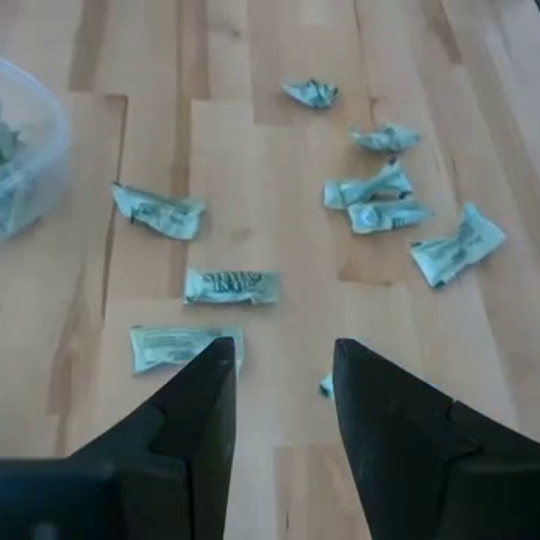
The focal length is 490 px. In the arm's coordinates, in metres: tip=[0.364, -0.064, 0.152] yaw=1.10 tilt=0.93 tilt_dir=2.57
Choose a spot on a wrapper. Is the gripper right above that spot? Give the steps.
Wrapper: pixel (171, 348)
Spot straight below the gripper: (225, 477)
Offset right in the image: about -0.030 m
Offset up in the image: about 0.059 m
Image right, in the arm's axes = (cos(yaw), sin(yaw)) = (cos(1.10), sin(1.10)) = (0.454, 0.891)
Image up, in the arm's axes = (-sin(yaw), cos(yaw)) = (-0.891, 0.454)
Move = offset right * image right + offset up * image up = -0.030 * (0.454, 0.891) + 0.059 * (-0.891, 0.454) = (-0.066, 0.000) m
Goal = tip + move = (0.364, -0.064) + (-0.066, 0.000) = (0.298, -0.064) m
Length of the move = sqrt((-0.066)^2 + 0.000^2) = 0.066 m
Lined up (within 0.02 m)? 0.066 >= 0.02, so no
